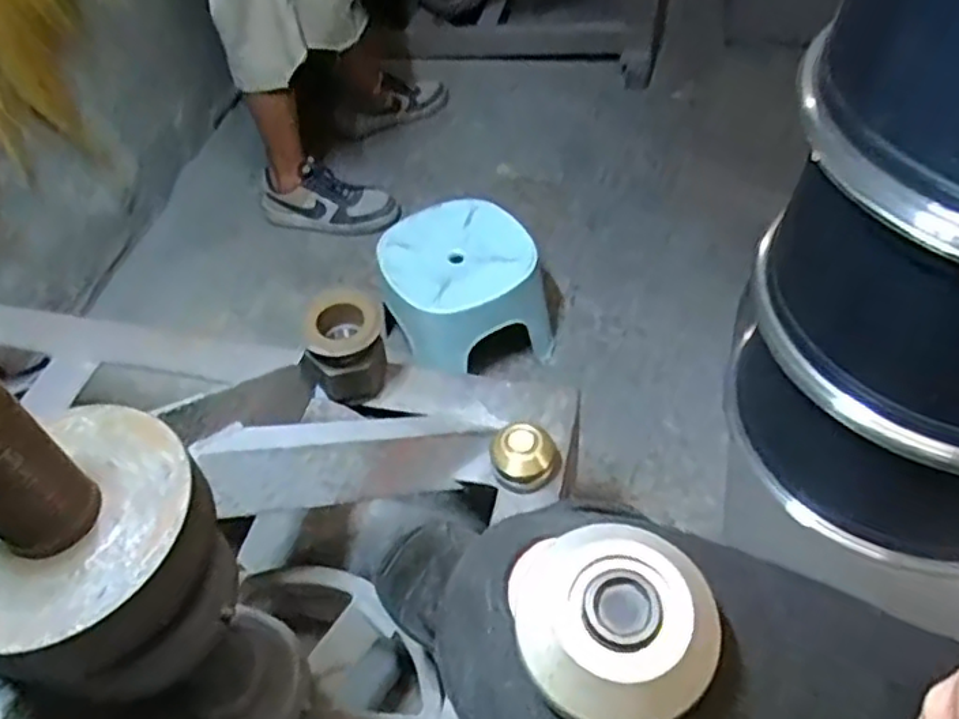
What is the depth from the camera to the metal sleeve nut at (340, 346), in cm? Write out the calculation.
Opposite edges: (345, 287), (345, 404)
Physical size across the line of sight ≈ 12.8 cm
Apparent size = 404 − 287 = 117 px
Focal length ≈ 770 px
Distance from the camera = focal length × physical size ÷ apparent size = 770 × 12.8 ÷ 117 = 84.2 cm
